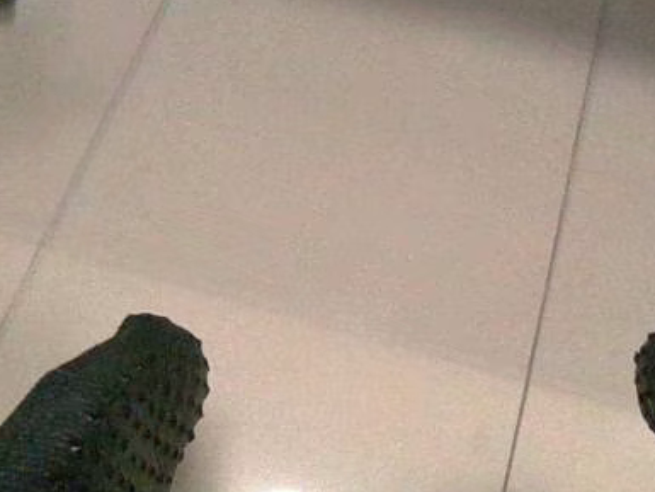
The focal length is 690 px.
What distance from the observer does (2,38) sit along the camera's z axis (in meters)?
0.91

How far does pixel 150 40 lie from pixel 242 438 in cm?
51.6

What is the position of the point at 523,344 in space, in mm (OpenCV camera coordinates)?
(209, 106, 718)

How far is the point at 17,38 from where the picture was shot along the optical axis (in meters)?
0.91

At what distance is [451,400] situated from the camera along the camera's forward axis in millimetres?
698

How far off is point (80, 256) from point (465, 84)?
0.50 metres

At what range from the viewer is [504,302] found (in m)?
0.74

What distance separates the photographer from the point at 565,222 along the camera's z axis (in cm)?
77.8

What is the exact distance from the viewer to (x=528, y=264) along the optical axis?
2.483 feet

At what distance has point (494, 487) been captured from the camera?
0.66m

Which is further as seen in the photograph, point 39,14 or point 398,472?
point 39,14

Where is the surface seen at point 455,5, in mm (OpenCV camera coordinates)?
(167, -311, 905)

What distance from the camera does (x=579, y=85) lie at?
0.85 metres

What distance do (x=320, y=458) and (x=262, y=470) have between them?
58 millimetres

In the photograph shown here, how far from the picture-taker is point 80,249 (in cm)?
79.4

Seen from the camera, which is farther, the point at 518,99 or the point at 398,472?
the point at 518,99

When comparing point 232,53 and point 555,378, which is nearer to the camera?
point 555,378

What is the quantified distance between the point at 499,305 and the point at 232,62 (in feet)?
1.47

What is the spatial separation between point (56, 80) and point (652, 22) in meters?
0.76

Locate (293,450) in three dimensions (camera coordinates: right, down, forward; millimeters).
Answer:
(-34, 206, 688)

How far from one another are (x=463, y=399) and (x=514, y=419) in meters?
0.06
